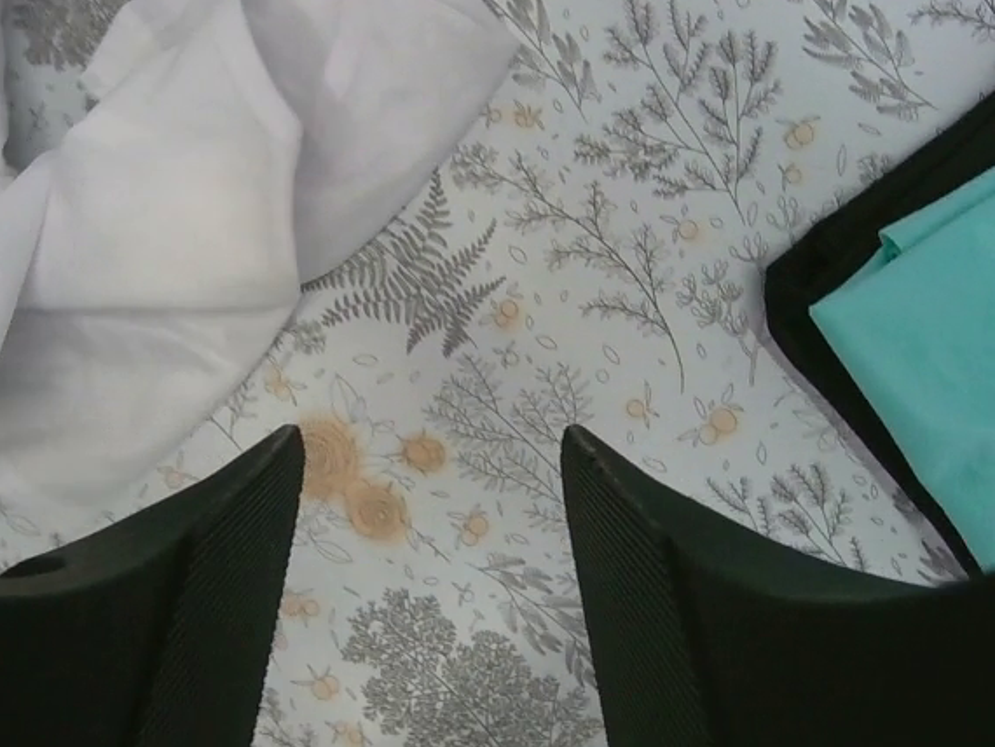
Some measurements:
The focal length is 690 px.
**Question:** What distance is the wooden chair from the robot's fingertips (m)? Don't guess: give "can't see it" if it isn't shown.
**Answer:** can't see it

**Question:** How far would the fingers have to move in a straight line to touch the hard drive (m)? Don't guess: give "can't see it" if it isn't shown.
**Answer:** can't see it

